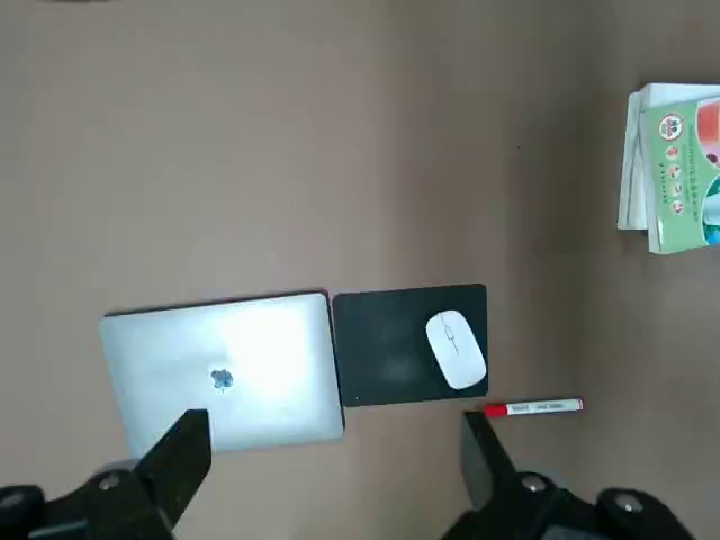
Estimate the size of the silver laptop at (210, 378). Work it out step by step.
Real span: about 30.7 cm
Edges: (113, 389), (335, 365)
Span in the image = sqrt((335 - 113)^2 + (389 - 365)^2) = 223 px
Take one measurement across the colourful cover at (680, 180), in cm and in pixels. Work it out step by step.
Real span: about 17.4 cm
Edges: (680, 104), (680, 250)
Span in the image = 250 - 104 = 146 px
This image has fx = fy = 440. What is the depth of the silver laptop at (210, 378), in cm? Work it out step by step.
Distance from the camera = focal length * real span / span in the image = 440 * 30.7 / 223 = 60.6 cm
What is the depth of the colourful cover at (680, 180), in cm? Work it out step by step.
Distance from the camera = focal length * real span / span in the image = 440 * 17.4 / 146 = 52.4 cm
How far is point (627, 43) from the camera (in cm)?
53.9
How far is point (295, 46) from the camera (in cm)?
53.0
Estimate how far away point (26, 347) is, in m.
0.587
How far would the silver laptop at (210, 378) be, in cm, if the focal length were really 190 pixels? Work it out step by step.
Distance from the camera = focal length * real span / span in the image = 190 * 30.7 / 223 = 26.2 cm
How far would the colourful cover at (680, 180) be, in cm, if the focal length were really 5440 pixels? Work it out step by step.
Distance from the camera = focal length * real span / span in the image = 5440 * 17.4 / 146 = 648.3 cm
